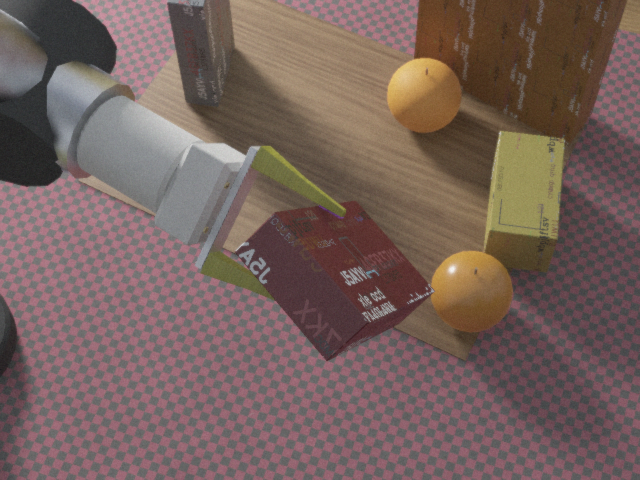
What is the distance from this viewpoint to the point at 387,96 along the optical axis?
4.128 ft

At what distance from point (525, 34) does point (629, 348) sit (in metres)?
0.328

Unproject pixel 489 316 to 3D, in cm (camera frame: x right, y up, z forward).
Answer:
(16.1, -7.3, 111.0)

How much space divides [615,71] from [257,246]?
0.741 m

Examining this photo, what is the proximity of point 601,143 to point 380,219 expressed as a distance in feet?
0.855

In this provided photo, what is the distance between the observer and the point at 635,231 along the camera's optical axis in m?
1.216

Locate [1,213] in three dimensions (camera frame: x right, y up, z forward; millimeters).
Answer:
(-337, 28, 1238)

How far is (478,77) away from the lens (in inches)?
50.09

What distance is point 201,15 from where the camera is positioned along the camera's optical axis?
46.05 inches

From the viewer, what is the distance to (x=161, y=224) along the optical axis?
78.9 centimetres

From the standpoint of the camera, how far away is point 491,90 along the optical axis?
4.184 ft

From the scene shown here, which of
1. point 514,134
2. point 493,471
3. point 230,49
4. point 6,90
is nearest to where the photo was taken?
point 6,90

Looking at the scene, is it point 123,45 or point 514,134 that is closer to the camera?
point 514,134

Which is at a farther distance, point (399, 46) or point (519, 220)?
point (399, 46)

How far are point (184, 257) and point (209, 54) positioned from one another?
0.701ft

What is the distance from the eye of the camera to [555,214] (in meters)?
1.146

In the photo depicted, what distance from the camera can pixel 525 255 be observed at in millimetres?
1168

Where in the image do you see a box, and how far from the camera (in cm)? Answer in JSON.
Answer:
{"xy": [334, 275], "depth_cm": 70.3}
